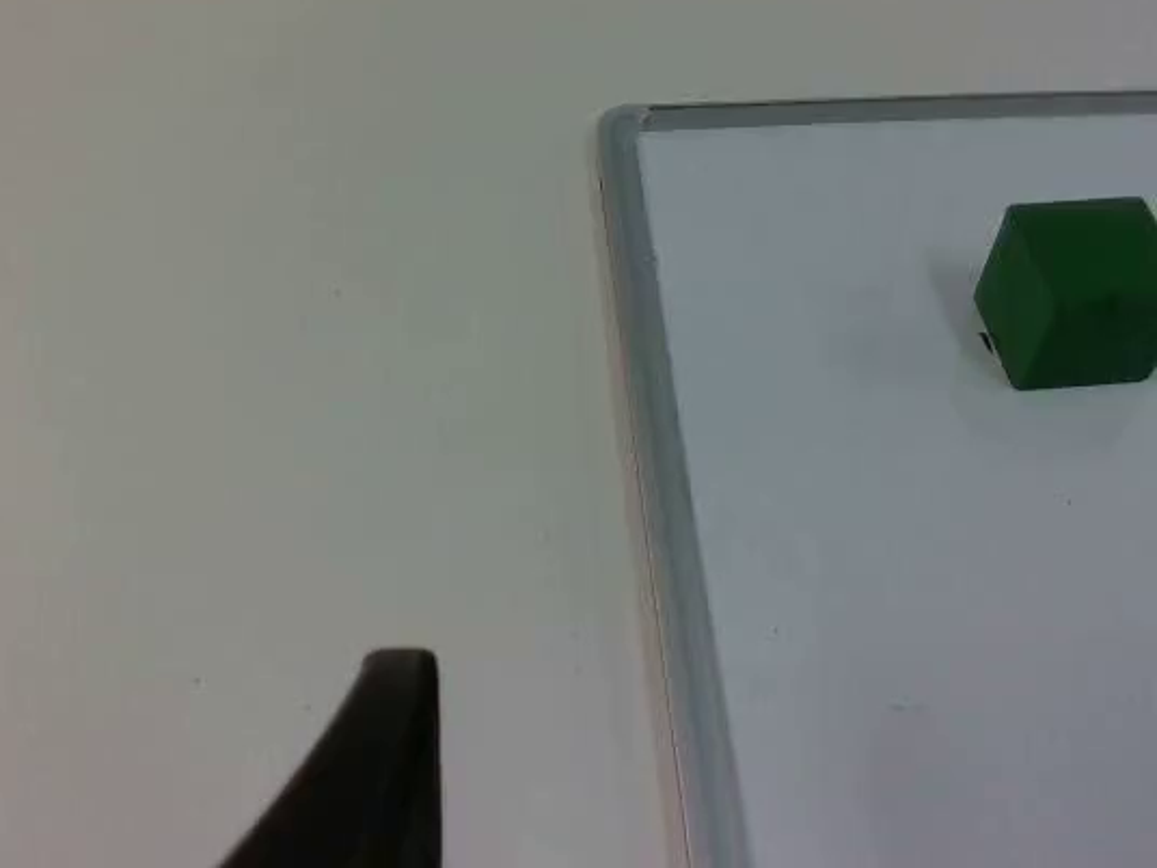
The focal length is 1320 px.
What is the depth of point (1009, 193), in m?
0.566
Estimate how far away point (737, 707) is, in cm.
41.1
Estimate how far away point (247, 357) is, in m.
0.505
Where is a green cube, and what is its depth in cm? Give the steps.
Location: (1073, 292)
Opposite edges: (1065, 201), (1065, 387)
Apparent size = 387 - 201 = 186 px
Physical size ~ 6.7 cm
Depth = focal length * physical size / apparent size = 1320 * 6.7 / 186 = 47.5 cm
